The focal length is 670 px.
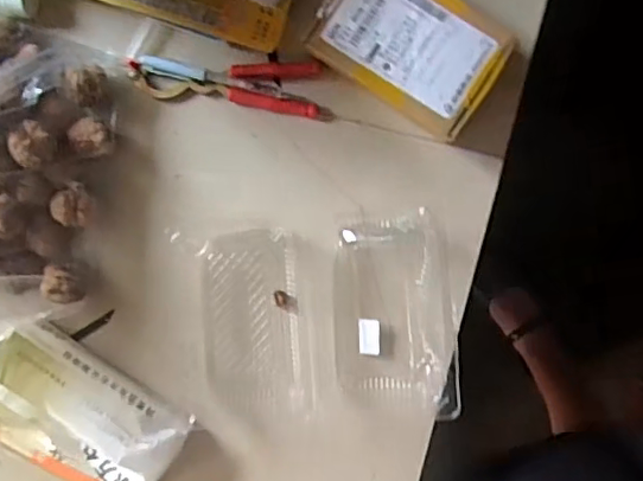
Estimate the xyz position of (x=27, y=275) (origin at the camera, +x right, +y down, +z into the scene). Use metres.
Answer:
(-0.255, 0.030, 0.582)

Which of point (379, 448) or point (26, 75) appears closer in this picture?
point (26, 75)

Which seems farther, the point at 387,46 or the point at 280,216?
the point at 280,216

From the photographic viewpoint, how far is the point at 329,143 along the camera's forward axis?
1.968 feet

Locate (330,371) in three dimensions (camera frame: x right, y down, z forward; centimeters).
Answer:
(0.8, 11.9, 61.1)

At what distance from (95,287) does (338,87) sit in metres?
0.28

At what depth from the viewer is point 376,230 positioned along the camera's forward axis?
23.39 inches

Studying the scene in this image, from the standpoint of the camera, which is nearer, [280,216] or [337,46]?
[337,46]

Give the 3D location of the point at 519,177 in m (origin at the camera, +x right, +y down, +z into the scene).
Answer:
(0.274, -0.088, 0.931)

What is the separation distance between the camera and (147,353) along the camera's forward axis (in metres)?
0.62

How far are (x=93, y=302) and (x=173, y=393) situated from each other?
0.363 feet

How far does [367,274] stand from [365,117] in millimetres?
140

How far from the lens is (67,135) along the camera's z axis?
567 millimetres

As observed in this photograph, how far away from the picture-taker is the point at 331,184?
603 millimetres

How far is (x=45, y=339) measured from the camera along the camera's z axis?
0.59 m

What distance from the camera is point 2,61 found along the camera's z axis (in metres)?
0.55

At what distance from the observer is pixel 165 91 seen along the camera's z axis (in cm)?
59.8

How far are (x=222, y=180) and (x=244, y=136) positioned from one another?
0.04m

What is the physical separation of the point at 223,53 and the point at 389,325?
28.5 cm

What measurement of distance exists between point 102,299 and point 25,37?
23.6cm

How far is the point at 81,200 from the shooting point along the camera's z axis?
0.58 metres
